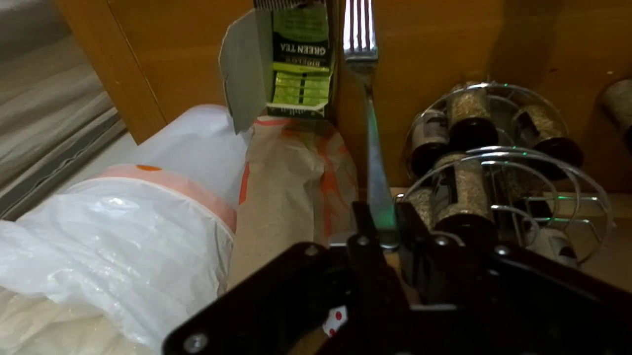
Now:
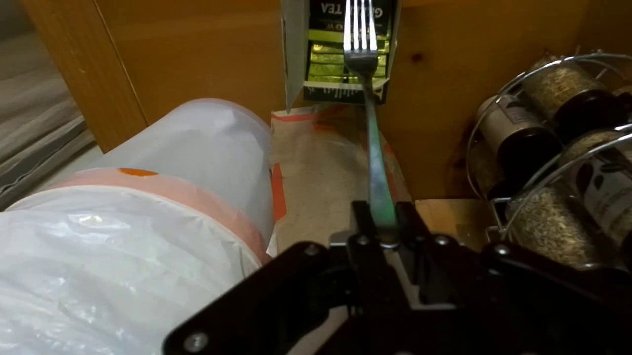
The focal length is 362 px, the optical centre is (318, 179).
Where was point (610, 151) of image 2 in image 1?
[450, 169]
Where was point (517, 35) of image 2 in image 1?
[443, 62]
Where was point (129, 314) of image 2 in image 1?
[135, 259]
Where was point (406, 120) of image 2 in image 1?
[363, 124]
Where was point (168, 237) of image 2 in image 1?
[164, 213]
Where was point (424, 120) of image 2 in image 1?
[377, 125]
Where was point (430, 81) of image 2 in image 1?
[378, 95]
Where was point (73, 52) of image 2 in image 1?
[110, 68]
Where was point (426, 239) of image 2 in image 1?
on the gripper
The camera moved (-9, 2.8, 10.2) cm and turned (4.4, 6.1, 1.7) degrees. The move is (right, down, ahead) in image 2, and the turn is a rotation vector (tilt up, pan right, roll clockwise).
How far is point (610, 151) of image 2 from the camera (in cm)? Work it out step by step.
Match in image 1: (450, 169)
Lens distortion: small
Corrected for the turn = (450, 169) rotated by (-4.4, -6.1, -1.7) degrees = (408, 193)
Shift in x = 408 − 610 = -202 px
Pixels from centre = 408 − 318 = 90 px
Depth = (focal length × move right − pixels from centre × move ahead) / shift = (362 × (-9) − 90 × 10.2) / (-202) = (-3258 − 918) / (-202) = -4176 / (-202) = 20.7 cm
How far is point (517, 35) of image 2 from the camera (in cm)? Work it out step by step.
Match in image 1: (443, 62)
Lens distortion: small
Corrected for the turn = (443, 62) rotated by (-4.4, -6.1, -1.7) degrees = (396, 92)
Shift in x = 396 − 517 = -121 px
Pixels from centre = 396 − 318 = 78 px
Depth = (focal length × move right − pixels from centre × move ahead) / shift = (362 × (-9) − 78 × 10.2) / (-121) = (-3258 − 795.6) / (-121) = -4053.6 / (-121) = 33.5 cm
